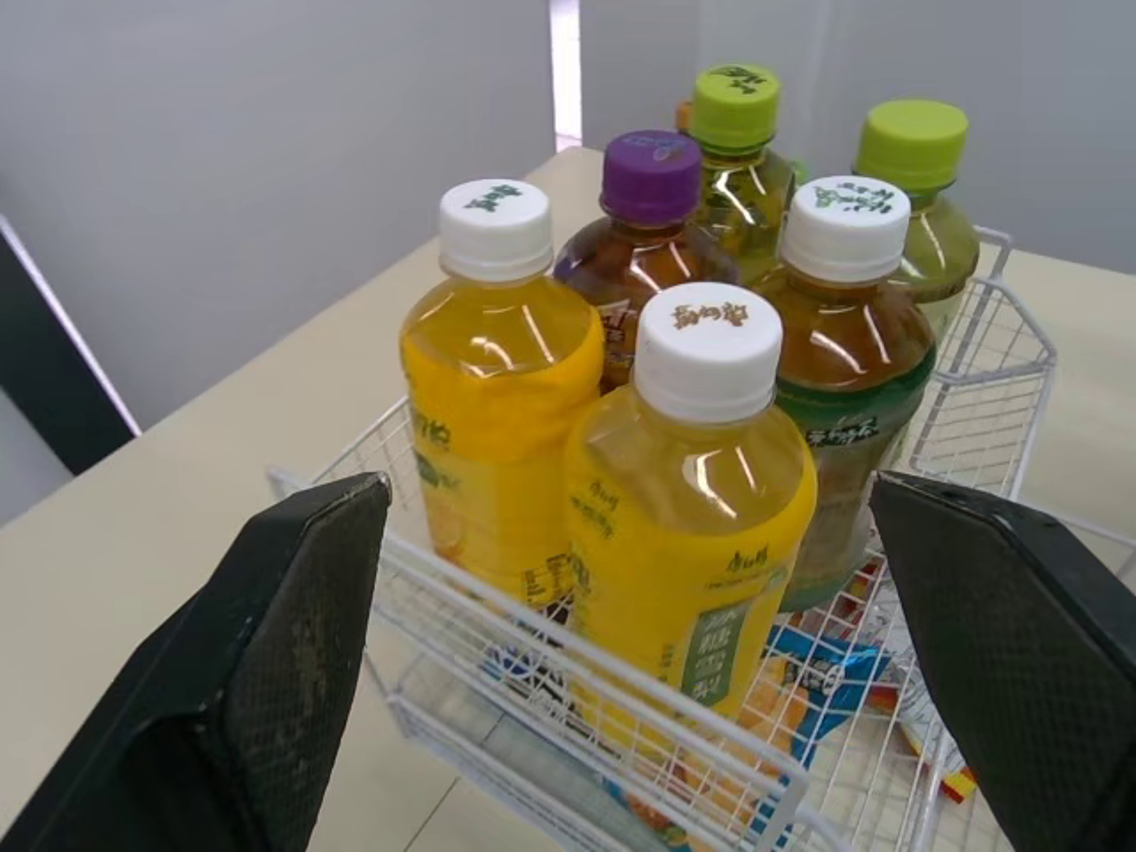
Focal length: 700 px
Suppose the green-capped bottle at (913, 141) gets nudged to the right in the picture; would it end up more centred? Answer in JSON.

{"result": "no"}

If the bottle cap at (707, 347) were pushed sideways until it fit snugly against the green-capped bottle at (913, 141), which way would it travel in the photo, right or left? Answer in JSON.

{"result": "right"}

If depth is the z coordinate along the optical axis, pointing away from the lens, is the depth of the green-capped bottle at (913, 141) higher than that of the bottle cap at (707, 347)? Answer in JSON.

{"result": "yes"}

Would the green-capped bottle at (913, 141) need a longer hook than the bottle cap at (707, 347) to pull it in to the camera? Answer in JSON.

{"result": "yes"}

